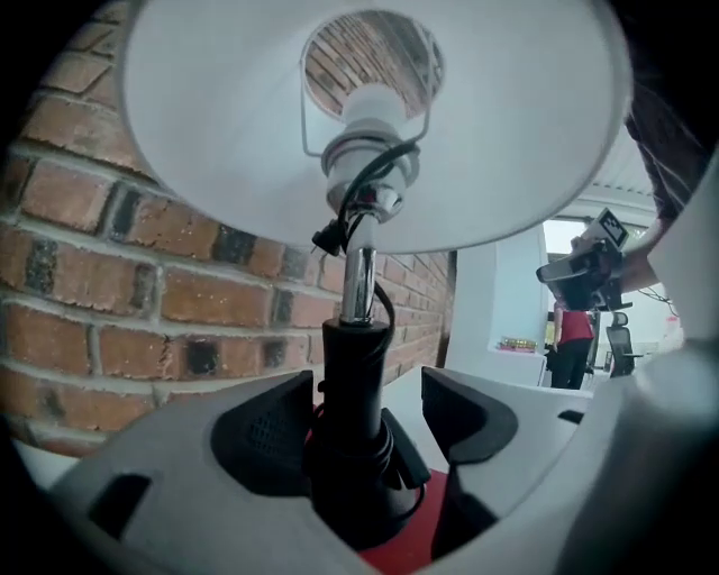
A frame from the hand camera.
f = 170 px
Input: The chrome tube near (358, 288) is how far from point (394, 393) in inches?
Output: 15.7 inches.
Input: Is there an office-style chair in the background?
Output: Yes, there is.
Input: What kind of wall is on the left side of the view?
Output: A brick wall.
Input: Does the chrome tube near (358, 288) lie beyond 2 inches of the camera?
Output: Yes.
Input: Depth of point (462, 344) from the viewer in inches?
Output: 37.0 inches.
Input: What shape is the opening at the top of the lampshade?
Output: The opening is round.
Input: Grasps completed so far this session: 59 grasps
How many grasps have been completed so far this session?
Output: So far, 59 grasps have been completed this session.
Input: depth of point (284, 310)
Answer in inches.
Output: 7.8 inches.
